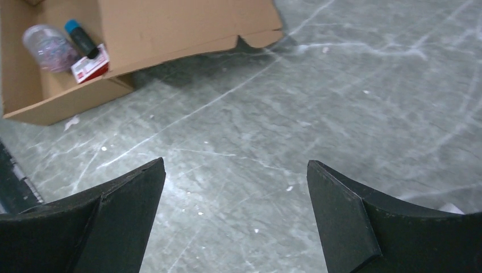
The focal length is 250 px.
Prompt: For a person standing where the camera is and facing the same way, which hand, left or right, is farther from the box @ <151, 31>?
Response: right

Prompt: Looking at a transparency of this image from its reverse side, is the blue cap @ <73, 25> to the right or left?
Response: right

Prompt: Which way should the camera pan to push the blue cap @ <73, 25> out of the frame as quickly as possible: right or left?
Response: right

